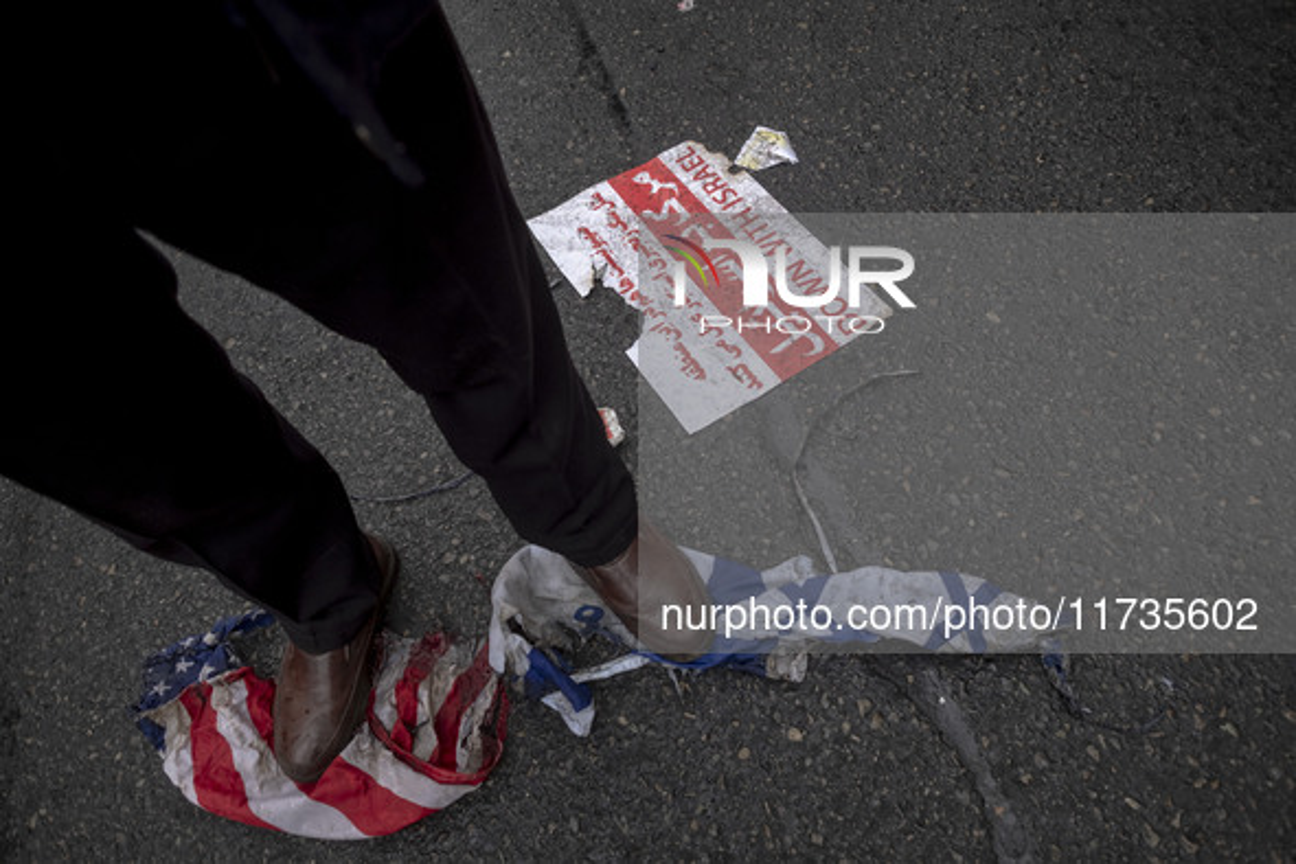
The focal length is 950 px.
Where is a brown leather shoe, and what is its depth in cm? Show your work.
Location: (327, 689)
Endpoints: (288, 775), (393, 551)
Apparent size = √((393 - 288)² + (775 - 551)²) = 247 px
Physical size ≈ 27.0 cm
Depth = focal length × physical size / apparent size = 950 × 27.0 / 247 = 103.8 cm
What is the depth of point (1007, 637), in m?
1.032
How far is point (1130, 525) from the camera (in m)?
1.098
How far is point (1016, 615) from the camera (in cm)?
105.0
